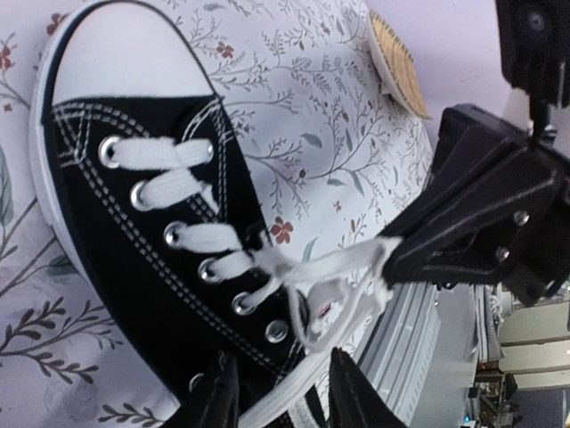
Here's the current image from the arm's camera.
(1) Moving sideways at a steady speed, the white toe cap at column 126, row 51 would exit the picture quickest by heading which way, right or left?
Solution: left
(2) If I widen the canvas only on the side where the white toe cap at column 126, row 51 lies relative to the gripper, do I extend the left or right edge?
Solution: left
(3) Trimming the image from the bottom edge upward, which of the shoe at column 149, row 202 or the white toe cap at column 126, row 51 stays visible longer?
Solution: the white toe cap
